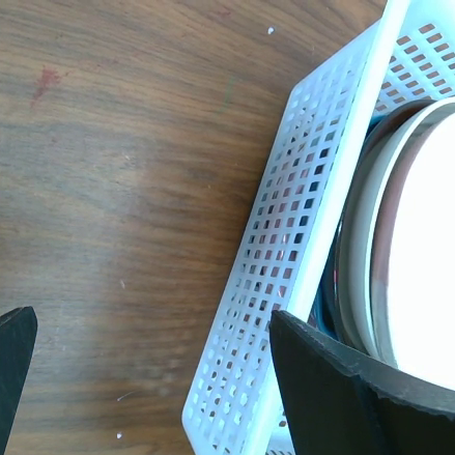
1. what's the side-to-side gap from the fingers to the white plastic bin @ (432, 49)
18 centimetres right, more or less.
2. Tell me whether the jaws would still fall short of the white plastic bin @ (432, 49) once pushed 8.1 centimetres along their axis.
Yep
